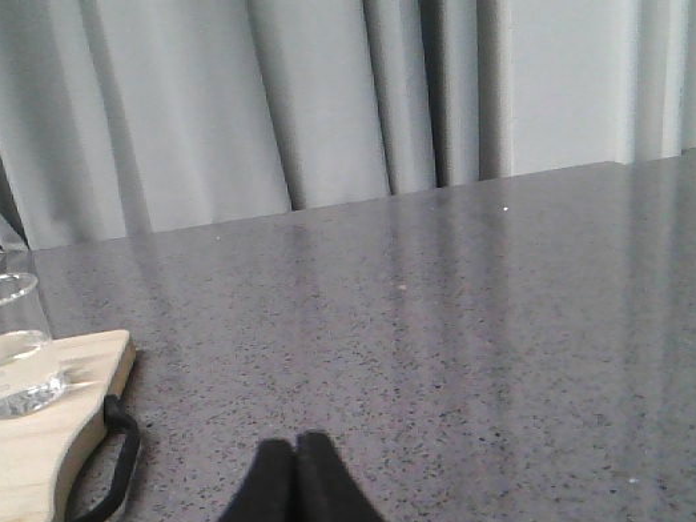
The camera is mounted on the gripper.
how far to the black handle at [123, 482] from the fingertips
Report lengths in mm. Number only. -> 176
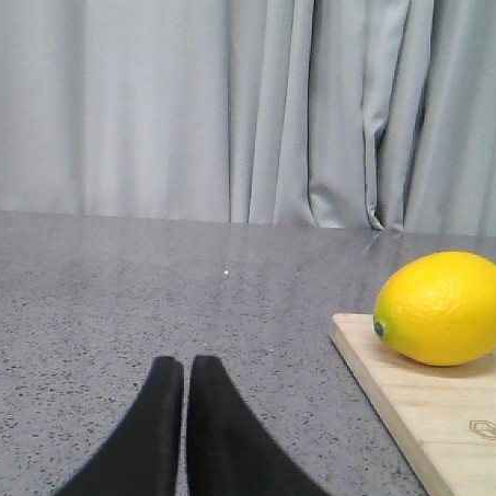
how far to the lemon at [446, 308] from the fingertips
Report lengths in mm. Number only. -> 237
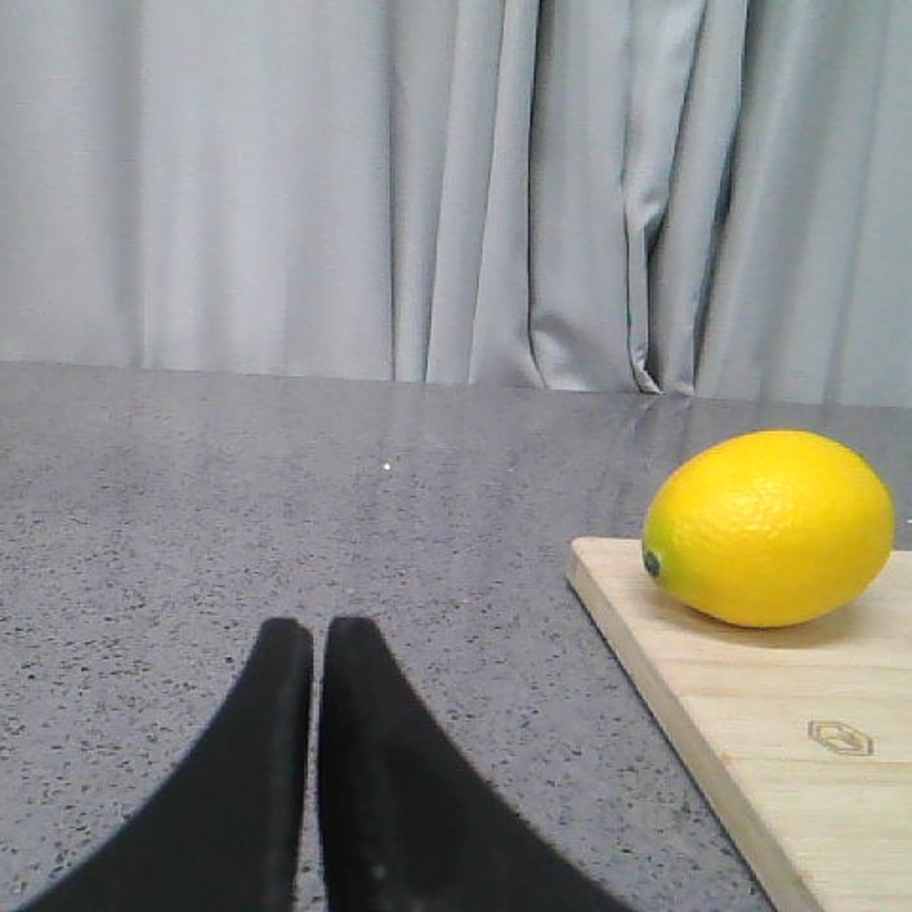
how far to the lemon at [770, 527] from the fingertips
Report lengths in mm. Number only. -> 237
